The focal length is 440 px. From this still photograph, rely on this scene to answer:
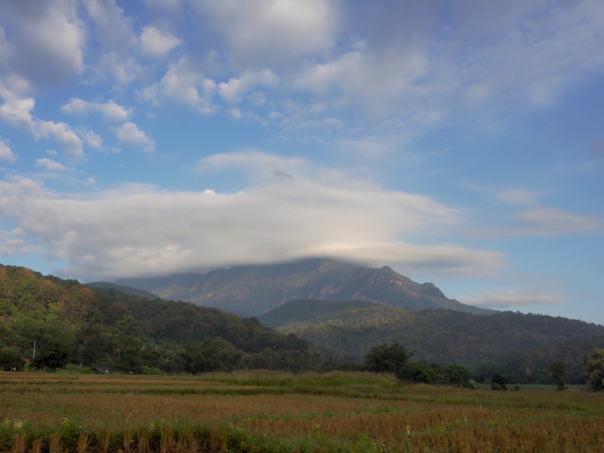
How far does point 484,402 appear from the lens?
2884cm

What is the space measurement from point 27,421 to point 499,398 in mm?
29002

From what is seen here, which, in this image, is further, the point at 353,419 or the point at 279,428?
the point at 353,419

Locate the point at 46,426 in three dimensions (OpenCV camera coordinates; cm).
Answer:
(-695, 545, 1178)

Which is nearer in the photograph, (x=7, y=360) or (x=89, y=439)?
(x=89, y=439)

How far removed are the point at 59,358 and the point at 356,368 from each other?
46.3 metres

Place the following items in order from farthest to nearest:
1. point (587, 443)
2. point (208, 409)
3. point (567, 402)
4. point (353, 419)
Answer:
point (567, 402) > point (208, 409) > point (353, 419) > point (587, 443)

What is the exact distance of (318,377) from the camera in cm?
4780

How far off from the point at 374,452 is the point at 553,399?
83.3ft

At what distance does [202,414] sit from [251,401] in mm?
8384

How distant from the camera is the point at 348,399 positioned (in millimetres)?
30775

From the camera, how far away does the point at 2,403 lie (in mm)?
21494

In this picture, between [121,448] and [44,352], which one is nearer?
[121,448]

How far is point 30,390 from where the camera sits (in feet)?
95.8

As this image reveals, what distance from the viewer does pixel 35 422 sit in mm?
14567

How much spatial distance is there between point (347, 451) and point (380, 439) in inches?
83.3

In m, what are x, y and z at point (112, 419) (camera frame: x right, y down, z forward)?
(-7.37, 7.50, 16.82)

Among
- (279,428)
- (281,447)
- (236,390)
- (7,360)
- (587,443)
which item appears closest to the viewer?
(281,447)

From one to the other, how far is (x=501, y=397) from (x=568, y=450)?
23101 mm

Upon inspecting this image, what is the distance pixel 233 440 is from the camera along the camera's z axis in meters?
10.5

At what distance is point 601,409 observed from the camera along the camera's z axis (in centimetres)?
2304

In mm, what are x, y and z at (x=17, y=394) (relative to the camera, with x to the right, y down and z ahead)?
(-17178, 10158, 26117)

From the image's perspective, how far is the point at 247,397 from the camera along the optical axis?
30.2m
